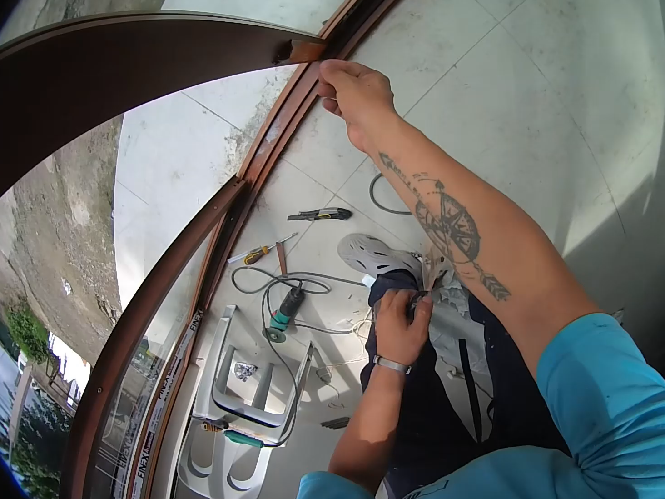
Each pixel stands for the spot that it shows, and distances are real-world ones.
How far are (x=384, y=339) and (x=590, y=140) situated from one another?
743mm

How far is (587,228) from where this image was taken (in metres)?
0.635

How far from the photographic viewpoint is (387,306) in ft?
1.312

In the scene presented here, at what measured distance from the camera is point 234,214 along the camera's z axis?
771 millimetres

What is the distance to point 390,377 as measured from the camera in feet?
1.155

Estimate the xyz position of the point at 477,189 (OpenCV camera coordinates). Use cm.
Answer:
(11.8, -5.0, 20.6)

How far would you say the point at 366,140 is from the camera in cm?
26.8

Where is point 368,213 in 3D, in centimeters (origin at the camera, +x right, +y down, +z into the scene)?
(9.5, -9.5, 74.1)

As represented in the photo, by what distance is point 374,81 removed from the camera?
255mm

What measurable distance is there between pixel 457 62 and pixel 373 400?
2.153 ft

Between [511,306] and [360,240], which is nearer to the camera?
[511,306]

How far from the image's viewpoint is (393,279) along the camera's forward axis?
0.678 metres

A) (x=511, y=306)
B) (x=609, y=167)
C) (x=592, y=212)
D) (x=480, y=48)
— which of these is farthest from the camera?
(x=592, y=212)

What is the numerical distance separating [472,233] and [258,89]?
0.597 meters

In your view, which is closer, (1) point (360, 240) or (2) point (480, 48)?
(2) point (480, 48)

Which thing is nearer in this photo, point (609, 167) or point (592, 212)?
point (609, 167)

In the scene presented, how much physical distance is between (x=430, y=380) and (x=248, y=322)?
2.895 ft

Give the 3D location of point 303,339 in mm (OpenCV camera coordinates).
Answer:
(-135, 397, 1193)

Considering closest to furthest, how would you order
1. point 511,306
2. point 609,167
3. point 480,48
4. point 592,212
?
1. point 511,306
2. point 480,48
3. point 609,167
4. point 592,212

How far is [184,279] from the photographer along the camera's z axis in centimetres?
106.4

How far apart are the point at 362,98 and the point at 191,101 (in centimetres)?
60.6

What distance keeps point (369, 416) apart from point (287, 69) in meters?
0.682

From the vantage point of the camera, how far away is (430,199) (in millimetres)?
227
